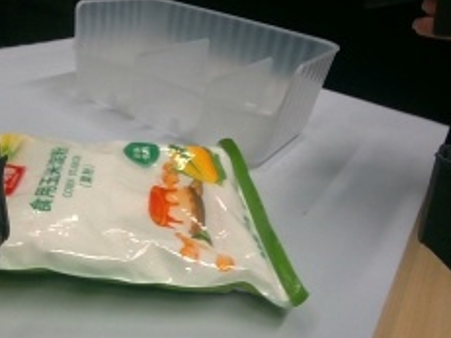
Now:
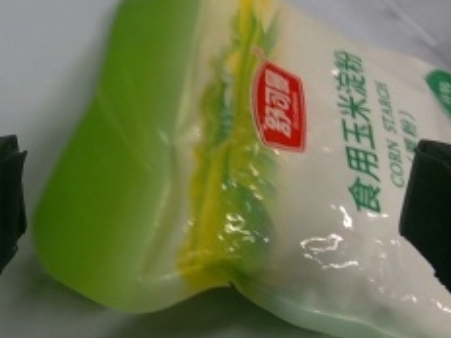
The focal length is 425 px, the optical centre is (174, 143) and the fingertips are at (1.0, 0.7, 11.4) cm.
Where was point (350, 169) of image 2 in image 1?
[35, 195]
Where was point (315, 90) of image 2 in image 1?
[31, 169]
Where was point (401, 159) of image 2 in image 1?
[74, 185]
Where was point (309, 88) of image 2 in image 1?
[28, 169]
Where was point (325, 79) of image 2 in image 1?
[40, 162]
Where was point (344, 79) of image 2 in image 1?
[53, 160]
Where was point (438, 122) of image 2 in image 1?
[118, 166]
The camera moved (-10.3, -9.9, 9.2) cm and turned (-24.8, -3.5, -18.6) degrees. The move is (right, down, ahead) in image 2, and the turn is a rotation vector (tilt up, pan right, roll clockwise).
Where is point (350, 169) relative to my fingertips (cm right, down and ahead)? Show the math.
Same point in image 1: (35, 195)
Lens distortion: small
Without the rotation = (35, 195) rotated by (24.8, 3.5, 18.6) degrees = (76, -36)
Parallax in x = 76 − 350 = -274 px
Pixels from centre = 76 − 174 = -98 px
Depth = (focal length × move right − pixels from centre × move ahead) ÷ parallax = (425 × (-10.3) − (-98) × 9.2) ÷ (-274) = (-4377.5 − (-901.6)) ÷ (-274) = -3475.9 ÷ (-274) = 12.7 cm
Right of the camera = (x − centre x) × depth ÷ focal length = (350 − 174) × 12.7 ÷ 425 = 5.3 cm
Down from the camera = (y − centre y) × depth ÷ focal length = (169 − 143) × 12.7 ÷ 425 = 0.8 cm
From the fingertips = (right, down, depth) − fingertips = (5.3, 0.8, 12.7) − (1.0, 0.7, 11.4) = (4.3, 0.1, 1.3) cm
Between the fingers? maybe
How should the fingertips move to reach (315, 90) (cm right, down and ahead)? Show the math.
Same point in image 1: (31, 169)
Lens distortion: small
Without the rotation = (31, 169) rotated by (24.8, 3.5, 18.6) degrees = (78, -66)
Parallax in x = 78 − 315 = -237 px
Pixels from centre = 78 − 174 = -96 px
Depth = (focal length × move right − pixels from centre × move ahead) ÷ parallax = (425 × (-10.3) − (-96) × 9.2) ÷ (-237) = (-4377.5 − (-883.2)) ÷ (-237) = -3494.3 ÷ (-237) = 14.7 cm
Right of the camera = (x − centre x) × depth ÷ focal length = (315 − 174) × 14.7 ÷ 425 = 4.9 cm
Down from the camera = (y − centre y) × depth ÷ focal length = (90 − 143) × 14.7 ÷ 425 = -1.8 cm
From the fingertips = (right, down, depth) − fingertips = (4.9, -1.8, 14.7) − (1.0, 0.7, 11.4) = (3.9, -2.5, 3.3) cm
Between the fingers? no
